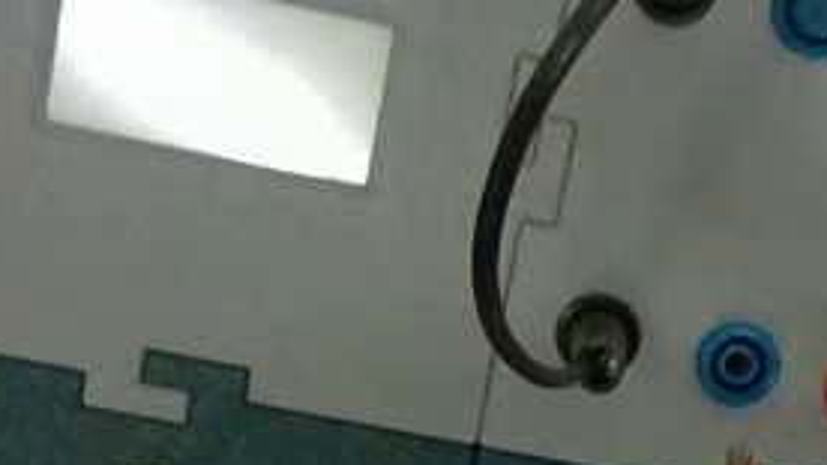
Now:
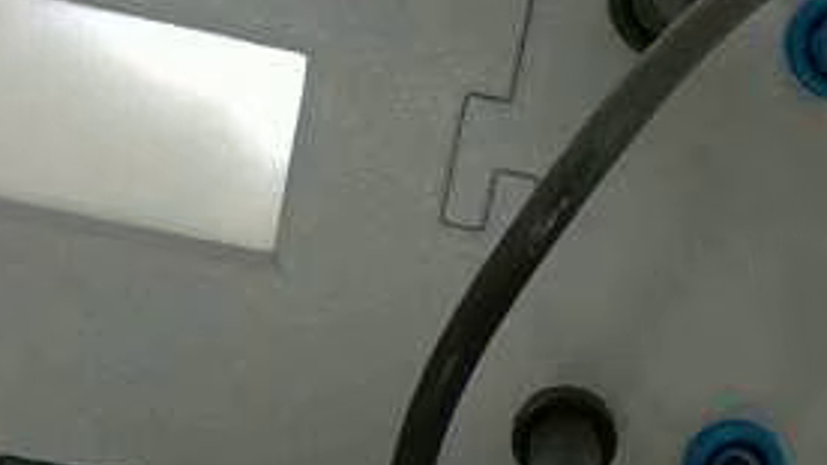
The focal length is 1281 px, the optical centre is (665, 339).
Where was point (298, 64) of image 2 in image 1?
[387, 34]
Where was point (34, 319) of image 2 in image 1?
[178, 238]
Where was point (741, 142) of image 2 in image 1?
[737, 94]
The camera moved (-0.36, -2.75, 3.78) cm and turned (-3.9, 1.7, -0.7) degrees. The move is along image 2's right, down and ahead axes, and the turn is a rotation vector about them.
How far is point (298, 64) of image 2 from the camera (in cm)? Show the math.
Same point in image 1: (387, 34)
Lens distortion: small
With the camera's turn undone = (387, 34) rotated by (3.9, -1.7, 0.7) degrees = (346, -66)
Parallax in y = -66 - 64 = -130 px
Pixels from centre = -66 - 339 = -405 px
Depth = (focal length · move down - pixels from centre · move ahead) / parallax = (1281 · (-2.75) - (-405) · 3.78) / (-130) = (-3522.75 - (-1530.9)) / (-130) = -1991.85 / (-130) = 15.3 cm
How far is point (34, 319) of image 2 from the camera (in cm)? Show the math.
Same point in image 1: (178, 238)
Lens distortion: small
With the camera's turn undone = (178, 238) rotated by (3.9, -1.7, 0.7) degrees = (132, 142)
Parallax in y = 142 - 319 = -177 px
Pixels from centre = 142 - 339 = -197 px
Depth = (focal length · move down - pixels from centre · move ahead) / parallax = (1281 · (-2.75) - (-197) · 3.78) / (-177) = (-3522.75 - (-744.66)) / (-177) = -2778.09 / (-177) = 15.7 cm
